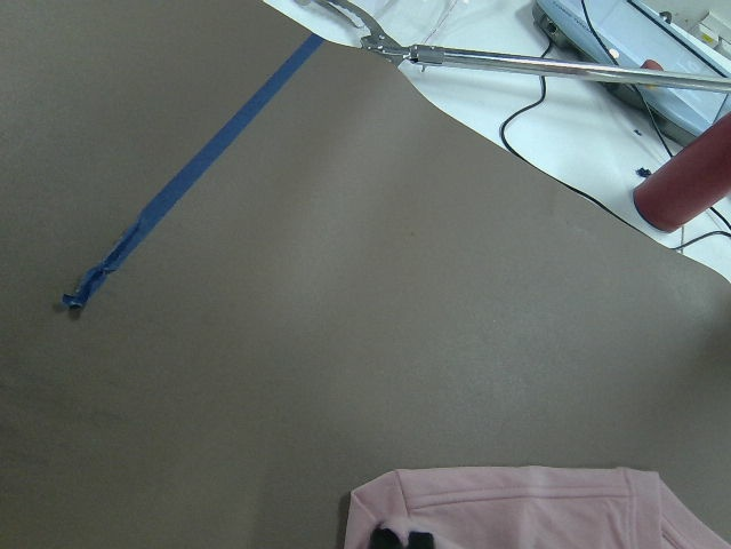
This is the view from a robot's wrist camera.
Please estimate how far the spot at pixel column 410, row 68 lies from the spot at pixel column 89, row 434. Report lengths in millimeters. About 480 mm, straight-line.
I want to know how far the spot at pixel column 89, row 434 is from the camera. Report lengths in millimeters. 207 mm or so.
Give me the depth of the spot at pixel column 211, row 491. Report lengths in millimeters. It's 212 mm away.
